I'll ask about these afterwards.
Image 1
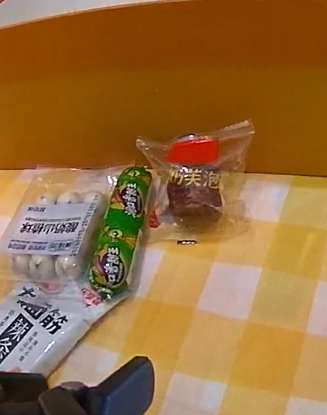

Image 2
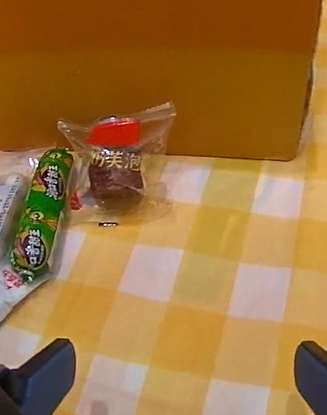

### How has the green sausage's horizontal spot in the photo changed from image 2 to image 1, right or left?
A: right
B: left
A: right

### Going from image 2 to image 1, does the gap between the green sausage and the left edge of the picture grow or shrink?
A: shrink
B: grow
B: grow

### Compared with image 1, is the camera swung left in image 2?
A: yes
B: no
B: no

